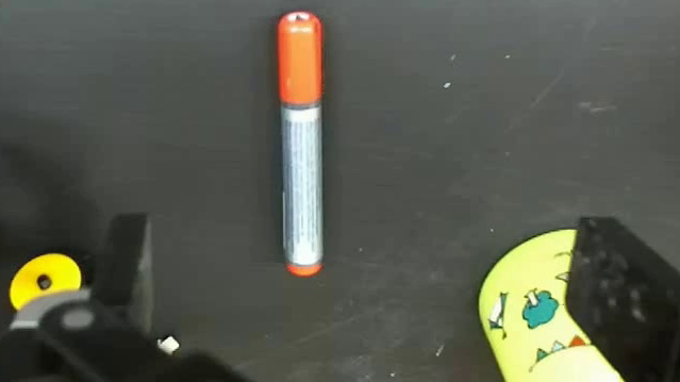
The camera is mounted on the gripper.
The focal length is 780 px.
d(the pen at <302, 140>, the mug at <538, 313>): 13.6 centimeters
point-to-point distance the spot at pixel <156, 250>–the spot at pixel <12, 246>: 7.3 centimeters
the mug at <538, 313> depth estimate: 38.3 centimeters
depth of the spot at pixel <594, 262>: 16.2 centimeters
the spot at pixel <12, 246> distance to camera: 37.7 centimeters
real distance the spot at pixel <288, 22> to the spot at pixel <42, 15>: 10.7 centimeters
